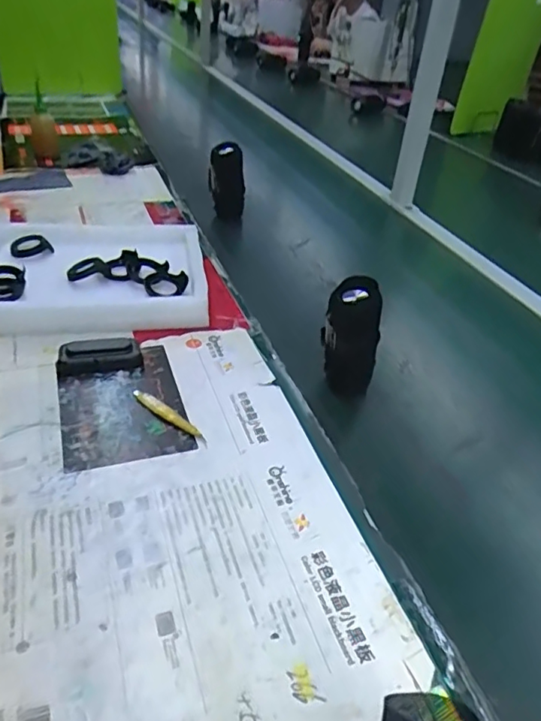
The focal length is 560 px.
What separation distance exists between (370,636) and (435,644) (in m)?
0.054

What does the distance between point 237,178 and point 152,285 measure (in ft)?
1.450

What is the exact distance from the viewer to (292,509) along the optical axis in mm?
579

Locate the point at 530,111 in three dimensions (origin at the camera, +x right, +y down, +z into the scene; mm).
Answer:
(849, -812, 1827)

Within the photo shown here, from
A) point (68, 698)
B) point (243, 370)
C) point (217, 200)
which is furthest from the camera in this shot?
point (217, 200)

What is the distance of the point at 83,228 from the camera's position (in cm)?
104.1

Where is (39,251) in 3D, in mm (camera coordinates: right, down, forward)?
(-394, -187, 956)

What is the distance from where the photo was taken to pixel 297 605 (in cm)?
49.4

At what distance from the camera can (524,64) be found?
2.157 metres

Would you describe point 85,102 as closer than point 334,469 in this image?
No

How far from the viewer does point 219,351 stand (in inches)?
31.24

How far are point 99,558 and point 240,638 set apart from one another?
0.498 ft

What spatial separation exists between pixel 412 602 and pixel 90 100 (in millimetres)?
2179

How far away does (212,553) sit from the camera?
529 mm

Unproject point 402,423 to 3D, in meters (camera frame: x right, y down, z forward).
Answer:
(0.167, 0.080, 0.710)

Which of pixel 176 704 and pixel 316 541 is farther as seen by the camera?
pixel 316 541

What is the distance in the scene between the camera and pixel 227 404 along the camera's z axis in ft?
2.306

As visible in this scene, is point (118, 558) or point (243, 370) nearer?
point (118, 558)

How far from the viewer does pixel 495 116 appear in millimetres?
2179

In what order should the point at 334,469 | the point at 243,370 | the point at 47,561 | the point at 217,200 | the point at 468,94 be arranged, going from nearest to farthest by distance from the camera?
the point at 47,561 → the point at 334,469 → the point at 243,370 → the point at 217,200 → the point at 468,94

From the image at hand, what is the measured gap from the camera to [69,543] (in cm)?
52.7

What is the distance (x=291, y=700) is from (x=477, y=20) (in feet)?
6.860

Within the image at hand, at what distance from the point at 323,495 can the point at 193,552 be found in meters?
0.148
